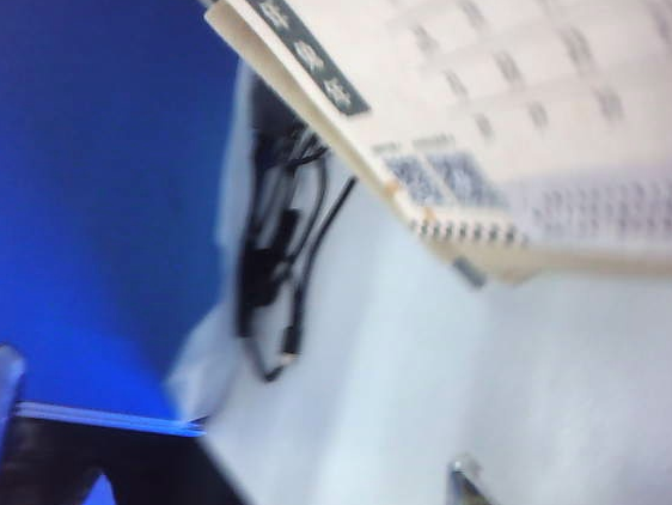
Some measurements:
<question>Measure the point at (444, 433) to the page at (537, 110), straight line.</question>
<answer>13.1 cm</answer>
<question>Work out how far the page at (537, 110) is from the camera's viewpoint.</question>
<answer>9.6 cm</answer>
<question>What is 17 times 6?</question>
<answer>102</answer>
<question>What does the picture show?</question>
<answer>A blurry view of a printed, calendar-like item with square codes, a bundled black cable on a pale surface, and a large blue area on the left.</answer>
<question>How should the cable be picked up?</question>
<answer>Gently, without tugging or kinking it.</answer>
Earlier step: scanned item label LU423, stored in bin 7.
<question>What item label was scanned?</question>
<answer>The scanned item label was LU423.</answer>
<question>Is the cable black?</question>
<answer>Yes, the cable is black.</answer>
